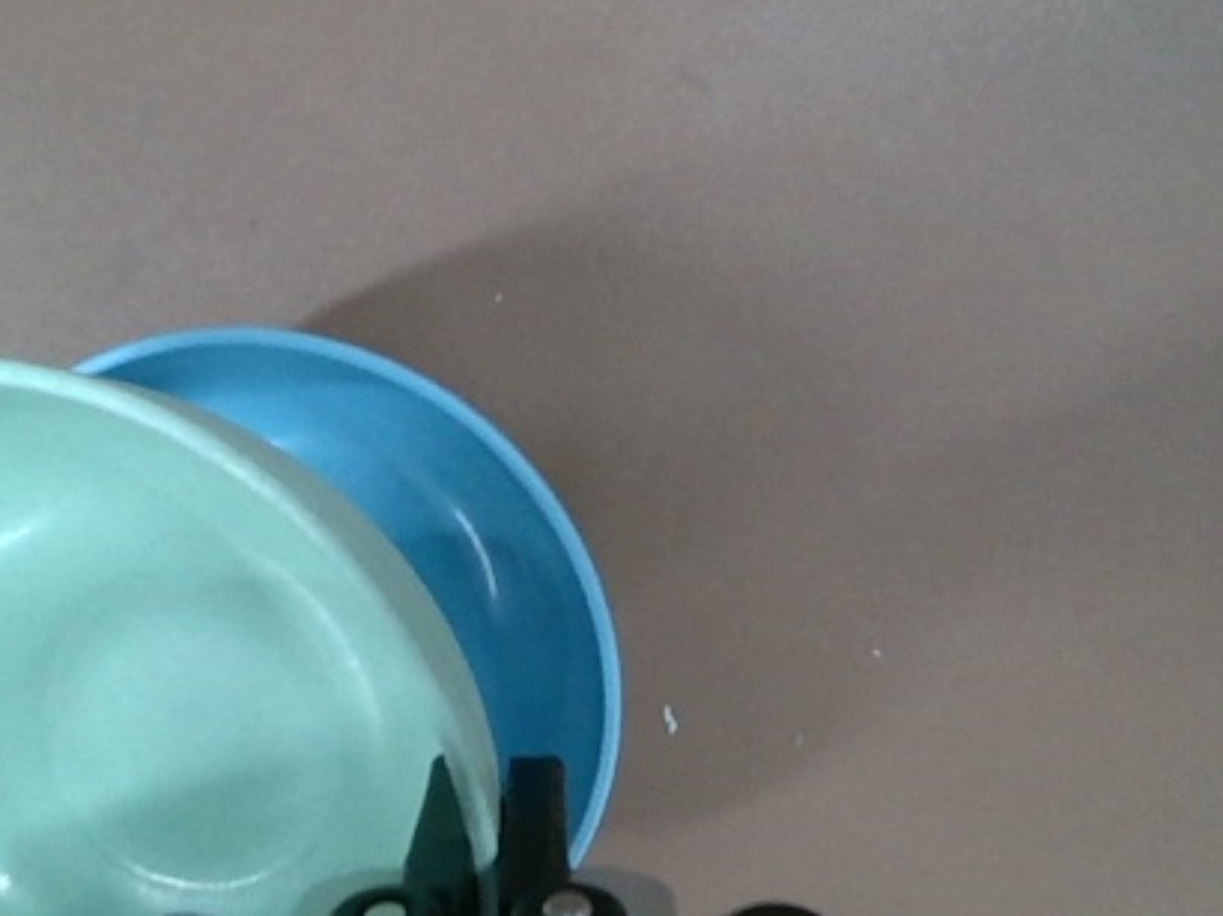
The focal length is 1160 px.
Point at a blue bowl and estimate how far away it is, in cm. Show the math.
Position in the image: (466, 544)
Edge pixels: (218, 329), (618, 727)
Size in pixels = √((618 − 218)² + (727 − 329)²) = 564 px
Physical size ≈ 10.8 cm
Depth = focal length × physical size / size in pixels = 1160 × 10.8 / 564 = 22.2 cm
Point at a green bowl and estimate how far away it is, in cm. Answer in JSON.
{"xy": [7, 696], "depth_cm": 18.7}
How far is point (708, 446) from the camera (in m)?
0.248
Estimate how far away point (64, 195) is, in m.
0.251
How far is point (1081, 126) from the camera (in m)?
0.233
